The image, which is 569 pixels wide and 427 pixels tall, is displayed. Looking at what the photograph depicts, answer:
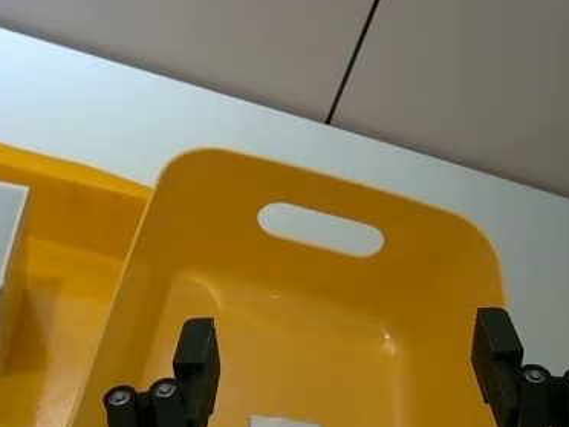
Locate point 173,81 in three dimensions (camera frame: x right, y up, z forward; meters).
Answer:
(-0.093, 0.110, 0.528)

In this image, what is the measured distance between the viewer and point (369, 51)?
0.50 metres

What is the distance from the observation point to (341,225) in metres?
0.48

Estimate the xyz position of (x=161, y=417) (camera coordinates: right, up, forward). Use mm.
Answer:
(-30, -49, 145)

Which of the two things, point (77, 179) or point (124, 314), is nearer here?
point (124, 314)

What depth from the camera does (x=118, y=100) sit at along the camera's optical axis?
498 millimetres

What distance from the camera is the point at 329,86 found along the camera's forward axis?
0.53 metres

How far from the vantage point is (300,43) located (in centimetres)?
49.8

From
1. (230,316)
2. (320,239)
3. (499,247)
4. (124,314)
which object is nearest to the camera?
(124,314)

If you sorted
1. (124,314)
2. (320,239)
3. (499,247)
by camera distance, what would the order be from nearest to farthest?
(124,314), (320,239), (499,247)

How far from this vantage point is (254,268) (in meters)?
0.41

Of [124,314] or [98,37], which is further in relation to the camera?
[98,37]

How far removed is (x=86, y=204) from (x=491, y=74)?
0.34m

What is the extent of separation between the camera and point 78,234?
392 millimetres

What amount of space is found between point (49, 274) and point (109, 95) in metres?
0.17

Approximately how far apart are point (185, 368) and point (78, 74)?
39.8 cm

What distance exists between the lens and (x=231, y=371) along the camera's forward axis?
1.257ft

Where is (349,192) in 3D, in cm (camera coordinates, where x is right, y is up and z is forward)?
(3.8, 1.2, 35.3)

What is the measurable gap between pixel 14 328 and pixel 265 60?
0.29 metres

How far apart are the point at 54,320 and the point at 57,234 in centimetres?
5.6

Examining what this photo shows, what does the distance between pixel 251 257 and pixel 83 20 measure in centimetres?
25.1

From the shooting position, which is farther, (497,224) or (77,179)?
(497,224)

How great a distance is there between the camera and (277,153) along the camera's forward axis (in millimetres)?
514
